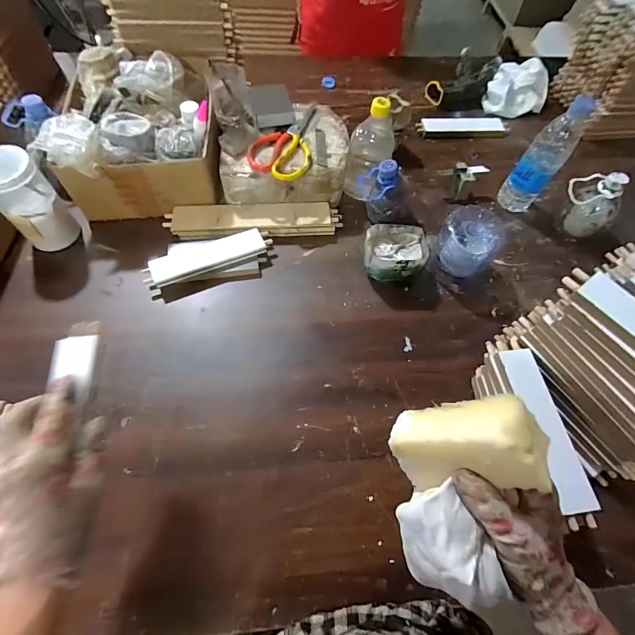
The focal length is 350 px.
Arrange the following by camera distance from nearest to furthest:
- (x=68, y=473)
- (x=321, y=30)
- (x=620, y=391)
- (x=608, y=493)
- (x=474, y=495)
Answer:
(x=474, y=495), (x=68, y=473), (x=620, y=391), (x=608, y=493), (x=321, y=30)

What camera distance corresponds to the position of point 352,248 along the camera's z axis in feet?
2.149

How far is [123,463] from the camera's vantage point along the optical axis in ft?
1.525

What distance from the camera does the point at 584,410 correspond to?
0.446 meters

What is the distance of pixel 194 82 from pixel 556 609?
3.064 ft

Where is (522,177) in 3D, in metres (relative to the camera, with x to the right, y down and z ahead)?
(0.379, -0.259, 0.654)

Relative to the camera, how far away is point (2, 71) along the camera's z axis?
707mm

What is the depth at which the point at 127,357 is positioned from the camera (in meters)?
0.543

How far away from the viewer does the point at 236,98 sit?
608mm

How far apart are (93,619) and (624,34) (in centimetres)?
131.5

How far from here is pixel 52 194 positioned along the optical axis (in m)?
0.572

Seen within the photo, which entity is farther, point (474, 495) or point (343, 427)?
point (343, 427)

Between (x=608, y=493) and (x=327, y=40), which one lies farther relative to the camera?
(x=327, y=40)

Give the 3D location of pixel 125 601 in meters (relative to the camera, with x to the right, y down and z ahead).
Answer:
(-0.217, 0.320, 0.399)

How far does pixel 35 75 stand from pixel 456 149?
37.55 inches

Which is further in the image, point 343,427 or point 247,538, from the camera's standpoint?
point 343,427

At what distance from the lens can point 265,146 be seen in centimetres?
62.3

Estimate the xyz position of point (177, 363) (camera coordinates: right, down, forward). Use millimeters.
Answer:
(-217, 71, 549)

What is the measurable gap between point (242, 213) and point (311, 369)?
31.3 cm

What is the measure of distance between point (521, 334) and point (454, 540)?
0.333 metres

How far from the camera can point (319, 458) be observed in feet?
1.587

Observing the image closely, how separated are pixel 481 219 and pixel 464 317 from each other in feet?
0.536

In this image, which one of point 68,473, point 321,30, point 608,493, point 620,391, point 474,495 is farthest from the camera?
point 321,30
